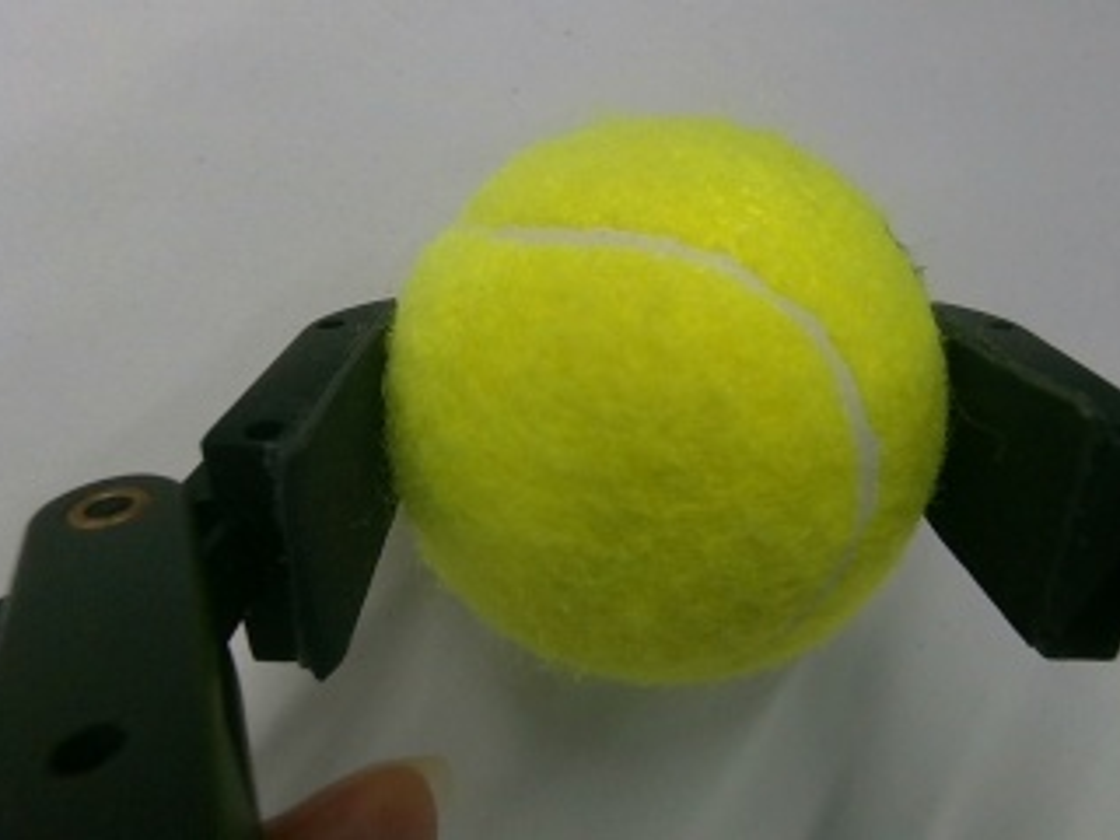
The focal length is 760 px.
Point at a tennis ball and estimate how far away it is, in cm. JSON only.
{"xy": [663, 383], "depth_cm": 7.6}
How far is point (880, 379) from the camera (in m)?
0.081
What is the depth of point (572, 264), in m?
0.079
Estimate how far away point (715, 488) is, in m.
0.077
